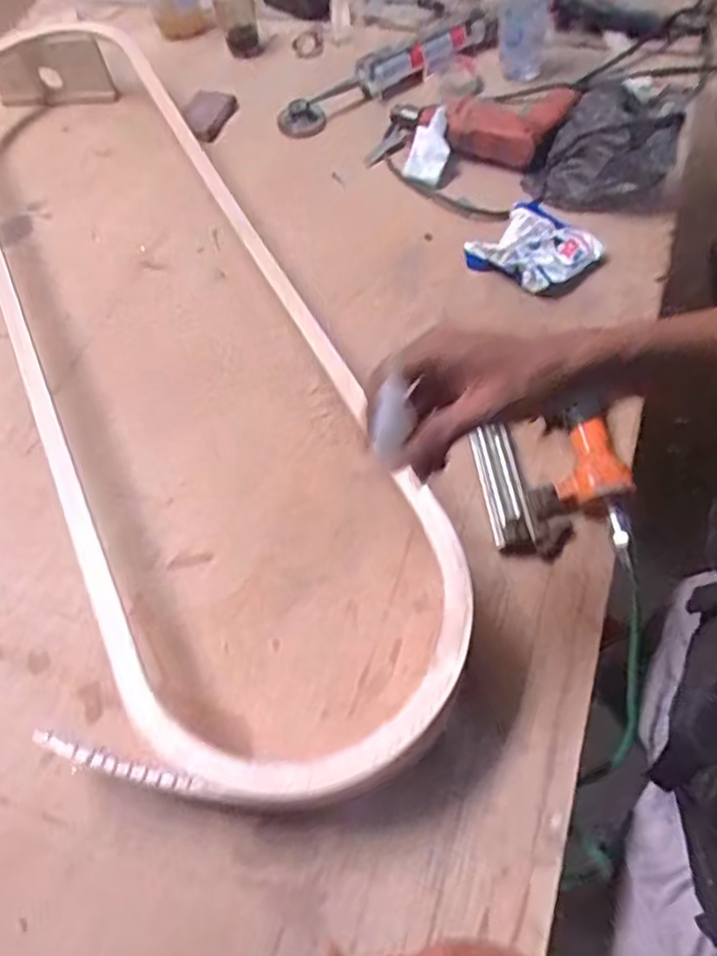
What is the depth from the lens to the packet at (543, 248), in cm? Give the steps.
Edges: (463, 248), (605, 253)
Real size across the line of sight ≈ 17.7 cm
Size in the image = sqrt((605 - 463)^2 + (253 - 248)^2) = 142 px
Focal length ≈ 690 px
Distance from the camera = focal length * real size / size in the image = 690 * 17.7 / 142 = 86.0 cm
